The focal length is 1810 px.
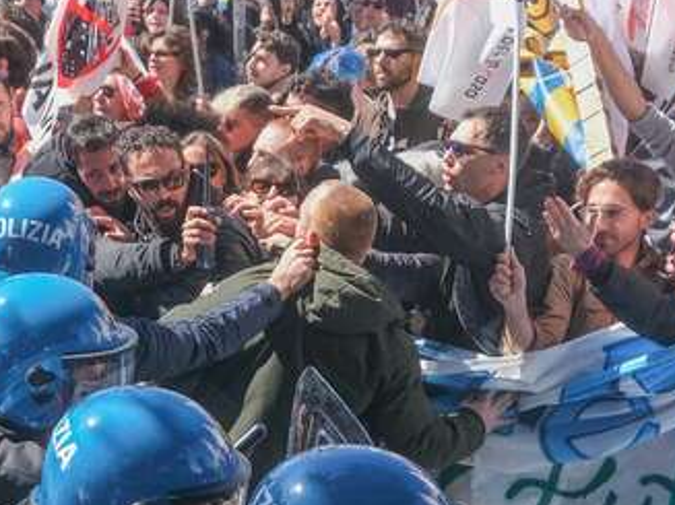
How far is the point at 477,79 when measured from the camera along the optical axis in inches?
298

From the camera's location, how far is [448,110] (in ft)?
24.8

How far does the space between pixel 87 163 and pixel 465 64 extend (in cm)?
217

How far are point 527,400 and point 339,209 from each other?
0.92 meters

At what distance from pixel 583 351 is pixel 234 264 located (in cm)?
107

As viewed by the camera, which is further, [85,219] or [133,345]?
[85,219]

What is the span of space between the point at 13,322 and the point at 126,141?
98.3 inches

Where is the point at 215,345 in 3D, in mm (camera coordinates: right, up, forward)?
(-298, -227, 4444)

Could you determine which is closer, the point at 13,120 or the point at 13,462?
the point at 13,462

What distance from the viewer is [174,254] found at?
17.8ft

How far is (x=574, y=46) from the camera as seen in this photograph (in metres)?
6.72

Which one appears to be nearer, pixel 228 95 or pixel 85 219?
pixel 85 219

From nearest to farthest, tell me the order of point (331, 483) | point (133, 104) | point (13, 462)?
1. point (331, 483)
2. point (13, 462)
3. point (133, 104)

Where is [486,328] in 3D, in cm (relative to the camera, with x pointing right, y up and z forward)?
(47, -24, 572)

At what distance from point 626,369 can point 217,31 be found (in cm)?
624

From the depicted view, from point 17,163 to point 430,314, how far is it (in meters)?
1.90

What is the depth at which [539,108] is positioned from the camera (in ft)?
23.7

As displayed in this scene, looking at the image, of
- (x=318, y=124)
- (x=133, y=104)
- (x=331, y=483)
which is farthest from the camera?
(x=133, y=104)

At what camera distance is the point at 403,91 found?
8590 millimetres

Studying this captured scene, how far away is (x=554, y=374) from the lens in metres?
5.35

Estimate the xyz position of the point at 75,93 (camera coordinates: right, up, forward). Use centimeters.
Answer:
(-104, 63, 725)

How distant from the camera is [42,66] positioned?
304 inches

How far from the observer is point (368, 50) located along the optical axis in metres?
9.14
